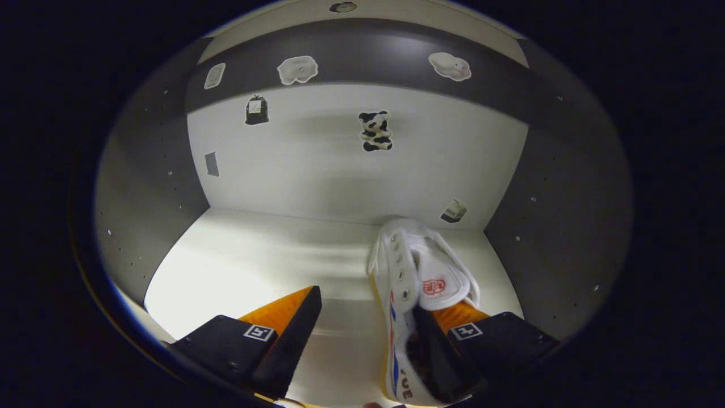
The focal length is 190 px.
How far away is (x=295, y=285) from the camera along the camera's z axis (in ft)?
0.525

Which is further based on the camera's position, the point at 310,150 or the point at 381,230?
the point at 381,230

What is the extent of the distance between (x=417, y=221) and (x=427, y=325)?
17.5 cm

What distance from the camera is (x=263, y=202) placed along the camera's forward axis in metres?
0.237

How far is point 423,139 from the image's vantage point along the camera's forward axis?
175 mm

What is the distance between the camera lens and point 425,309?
0.325 ft

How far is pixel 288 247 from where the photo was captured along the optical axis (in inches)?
7.95

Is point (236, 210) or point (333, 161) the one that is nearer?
point (333, 161)

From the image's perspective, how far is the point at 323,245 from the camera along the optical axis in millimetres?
213

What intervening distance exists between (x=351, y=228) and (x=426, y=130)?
0.167 m

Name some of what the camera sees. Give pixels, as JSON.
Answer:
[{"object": "white shoe", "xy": [416, 294]}]

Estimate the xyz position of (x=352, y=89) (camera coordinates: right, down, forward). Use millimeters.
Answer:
(-12, -135, 145)

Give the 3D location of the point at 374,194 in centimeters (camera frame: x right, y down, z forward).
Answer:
(1.3, -1.9, 22.2)

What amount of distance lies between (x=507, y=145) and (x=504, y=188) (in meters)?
0.071

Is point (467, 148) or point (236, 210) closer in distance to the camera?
point (467, 148)

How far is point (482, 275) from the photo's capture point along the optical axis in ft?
0.580

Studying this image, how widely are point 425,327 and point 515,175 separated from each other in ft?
0.772

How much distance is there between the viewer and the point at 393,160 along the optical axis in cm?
19.3
